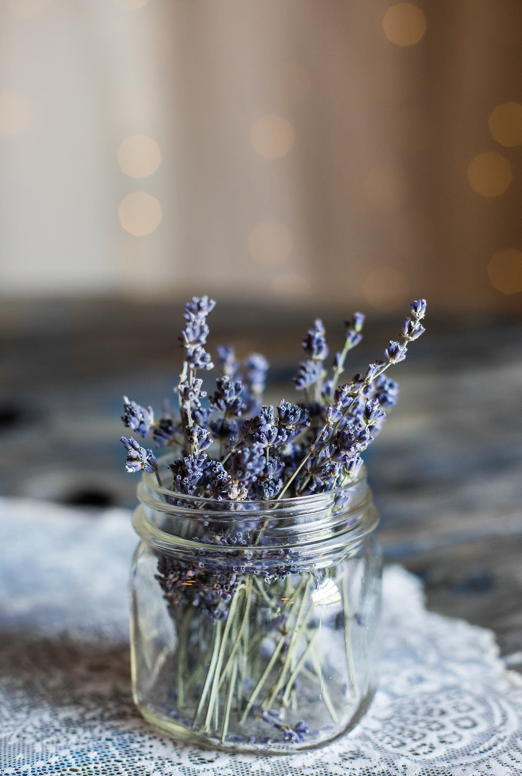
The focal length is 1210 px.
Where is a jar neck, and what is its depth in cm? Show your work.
Position in the image: (254, 524)
Edge pixels: (134, 524), (376, 524)
Size in pixels = 376 - 134 = 242 px
Real size ≈ 8.0 cm
Distance = focal length * real size / size in pixels = 1210 * 8.0 / 242 = 40.0 cm
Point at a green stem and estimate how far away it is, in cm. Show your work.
Position in the image: (220, 662)
Edge pixels: (205, 730), (239, 588)
Size in pixels = sqrt((239 - 205)^2 + (730 - 588)^2) = 146 px
Real size ≈ 5.0 cm
Distance = focal length * real size / size in pixels = 1210 * 5.0 / 146 = 41.4 cm
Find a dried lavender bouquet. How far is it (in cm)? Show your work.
Position in the image: (230, 501)
Edge pixels: (233, 740), (317, 321)
Size in pixels = sqrt((317 - 233)^2 + (740 - 321)^2) = 427 px
Real size ≈ 14.4 cm
Distance = focal length * real size / size in pixels = 1210 * 14.4 / 427 = 40.8 cm
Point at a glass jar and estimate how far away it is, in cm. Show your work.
Position in the image: (254, 618)
Edge pixels: (228, 751), (282, 499)
Size in pixels = sqrt((282 - 228)^2 + (751 - 499)^2) = 258 px
Real size ≈ 8.8 cm
Distance = focal length * real size / size in pixels = 1210 * 8.8 / 258 = 41.3 cm
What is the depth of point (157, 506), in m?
0.408
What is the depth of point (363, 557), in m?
0.429
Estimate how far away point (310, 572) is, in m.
0.406
